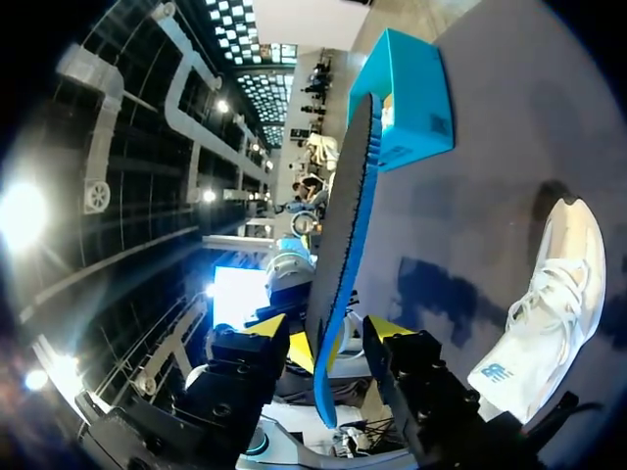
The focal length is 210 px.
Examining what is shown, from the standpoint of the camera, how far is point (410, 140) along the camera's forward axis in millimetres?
340

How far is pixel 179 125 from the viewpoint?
398.7 centimetres

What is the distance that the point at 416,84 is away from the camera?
0.285 metres

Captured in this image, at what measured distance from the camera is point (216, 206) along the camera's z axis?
672.9 cm

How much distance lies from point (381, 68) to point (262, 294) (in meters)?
1.866

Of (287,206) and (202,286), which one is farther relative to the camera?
(202,286)

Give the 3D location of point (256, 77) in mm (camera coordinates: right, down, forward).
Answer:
(-2755, -6334, 5787)

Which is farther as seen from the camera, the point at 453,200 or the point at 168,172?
the point at 168,172

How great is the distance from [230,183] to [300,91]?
4.517 meters

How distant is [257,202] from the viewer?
7.825 meters

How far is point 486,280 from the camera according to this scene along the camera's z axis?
0.248 m

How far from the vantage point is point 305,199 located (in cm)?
418.9

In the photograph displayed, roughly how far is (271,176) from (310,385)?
7663mm

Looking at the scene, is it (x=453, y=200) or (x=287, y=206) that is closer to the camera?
(x=453, y=200)

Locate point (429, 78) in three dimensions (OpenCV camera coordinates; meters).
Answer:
(0.212, -0.336, 0.287)

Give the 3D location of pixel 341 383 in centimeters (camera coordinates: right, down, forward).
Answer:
(19.5, 195.1, 233.0)

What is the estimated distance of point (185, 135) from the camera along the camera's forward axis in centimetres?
440.1

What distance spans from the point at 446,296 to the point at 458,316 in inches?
2.14

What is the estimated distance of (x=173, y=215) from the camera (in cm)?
467.3

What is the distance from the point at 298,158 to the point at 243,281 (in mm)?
6121

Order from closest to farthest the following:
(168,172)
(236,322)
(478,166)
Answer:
1. (478,166)
2. (236,322)
3. (168,172)

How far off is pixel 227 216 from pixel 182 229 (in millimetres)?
2400

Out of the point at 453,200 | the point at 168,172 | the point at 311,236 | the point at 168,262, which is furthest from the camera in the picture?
the point at 168,262
